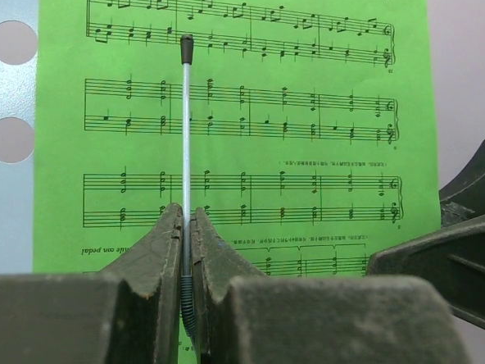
the green sheet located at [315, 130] horizontal side vs hand: Right
TCP to the green sheet along tool axis: 5.1 centimeters
